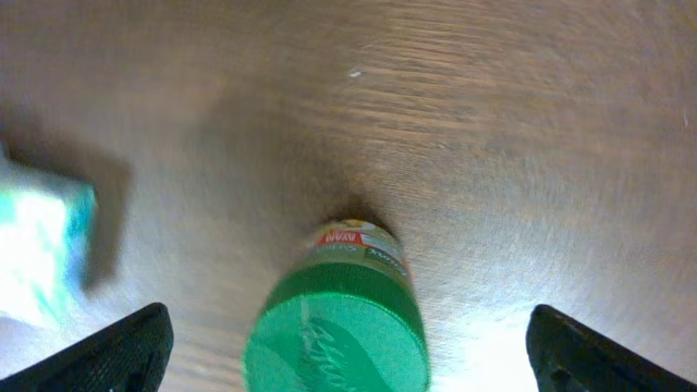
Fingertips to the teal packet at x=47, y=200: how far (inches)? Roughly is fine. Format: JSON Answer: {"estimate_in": 7}
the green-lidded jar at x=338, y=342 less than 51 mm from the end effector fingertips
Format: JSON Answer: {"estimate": true}
